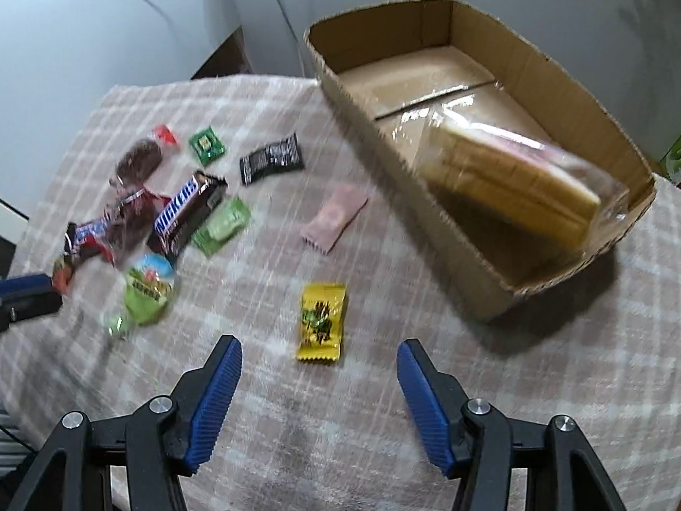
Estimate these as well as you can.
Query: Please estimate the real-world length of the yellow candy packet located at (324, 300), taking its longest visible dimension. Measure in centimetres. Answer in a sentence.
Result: The longest visible dimension of the yellow candy packet located at (324, 300) is 4 centimetres.
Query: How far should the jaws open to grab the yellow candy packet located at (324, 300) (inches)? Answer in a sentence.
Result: The yellow candy packet located at (324, 300) is roughly 1 inch across.
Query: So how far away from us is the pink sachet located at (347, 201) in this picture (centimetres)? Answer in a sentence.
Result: The pink sachet located at (347, 201) lies at roughly 21 centimetres from the camera.
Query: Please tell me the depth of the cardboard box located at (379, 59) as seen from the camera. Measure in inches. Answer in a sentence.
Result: The estimated depth of the cardboard box located at (379, 59) from the camera is 10 inches.
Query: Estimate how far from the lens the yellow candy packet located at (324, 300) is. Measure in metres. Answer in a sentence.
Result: The yellow candy packet located at (324, 300) has a depth from the camera of 0.18 metres.
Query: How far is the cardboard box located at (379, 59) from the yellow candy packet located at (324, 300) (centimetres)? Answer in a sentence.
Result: In the real scene, the cardboard box located at (379, 59) and the yellow candy packet located at (324, 300) are separated by 24 centimetres, point to point.
